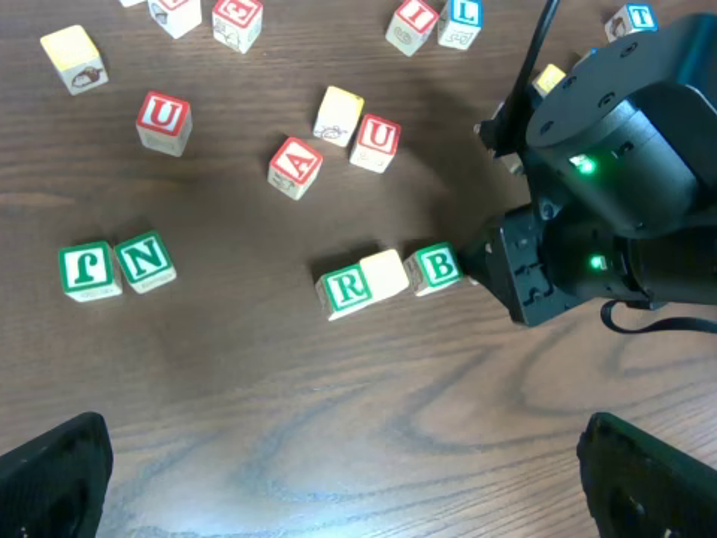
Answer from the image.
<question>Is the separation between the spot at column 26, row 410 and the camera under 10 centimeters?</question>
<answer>nope</answer>
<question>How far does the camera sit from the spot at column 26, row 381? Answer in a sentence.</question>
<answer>Its depth is about 30.3 centimeters.</answer>
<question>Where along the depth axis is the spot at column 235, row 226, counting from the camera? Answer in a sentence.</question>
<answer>Its depth is about 36.3 centimeters.</answer>
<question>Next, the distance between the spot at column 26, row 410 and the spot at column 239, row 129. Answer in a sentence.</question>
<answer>They're about 24.8 centimeters apart.</answer>
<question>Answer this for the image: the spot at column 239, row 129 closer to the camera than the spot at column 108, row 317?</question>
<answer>nope</answer>
